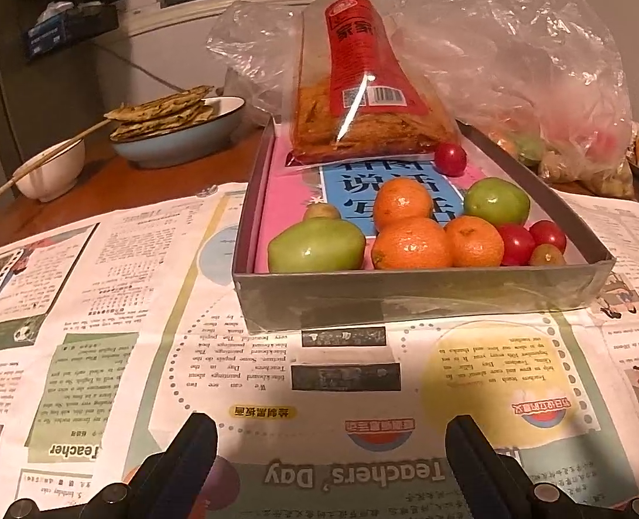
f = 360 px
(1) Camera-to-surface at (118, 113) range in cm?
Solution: approx. 38.8 cm
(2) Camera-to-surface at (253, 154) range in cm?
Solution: approx. 40.6 cm
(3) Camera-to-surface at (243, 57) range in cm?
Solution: approx. 43.1 cm
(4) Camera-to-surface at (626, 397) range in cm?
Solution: approx. 13.9 cm
